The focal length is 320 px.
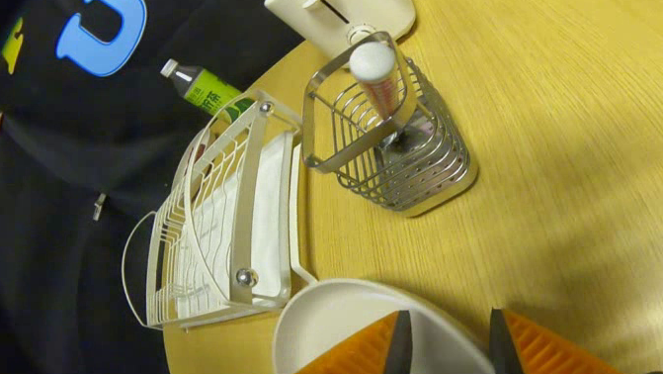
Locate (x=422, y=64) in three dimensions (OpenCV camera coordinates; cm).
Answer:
(8.0, -13.6, 28.4)

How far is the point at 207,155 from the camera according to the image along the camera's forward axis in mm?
434

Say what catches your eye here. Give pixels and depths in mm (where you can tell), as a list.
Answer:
- wire basket (392, 140)
- wall (106, 106)
- spoon (377, 78): 85 mm
- white dish rack (223, 215): 443 mm
- round wood-grain table (650, 144): 108 mm
- green-labelled bottle (205, 88): 468 mm

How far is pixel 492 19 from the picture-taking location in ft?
0.802

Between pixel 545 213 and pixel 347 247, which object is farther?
pixel 347 247

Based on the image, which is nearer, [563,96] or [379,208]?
[563,96]

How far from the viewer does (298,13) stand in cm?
30.3

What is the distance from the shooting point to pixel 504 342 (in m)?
0.095

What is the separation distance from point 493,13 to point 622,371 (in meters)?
0.348

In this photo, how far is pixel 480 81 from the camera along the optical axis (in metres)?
0.221

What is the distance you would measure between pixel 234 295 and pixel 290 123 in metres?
0.228

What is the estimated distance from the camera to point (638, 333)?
8.1 centimetres

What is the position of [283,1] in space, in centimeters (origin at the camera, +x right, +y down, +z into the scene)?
(-7.2, -21.8, 29.1)

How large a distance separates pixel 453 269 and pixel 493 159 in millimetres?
83

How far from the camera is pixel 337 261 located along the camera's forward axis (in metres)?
0.253

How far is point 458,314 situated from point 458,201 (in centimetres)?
8.0

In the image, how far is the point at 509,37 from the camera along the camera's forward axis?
0.219 m

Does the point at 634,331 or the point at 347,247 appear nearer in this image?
the point at 634,331
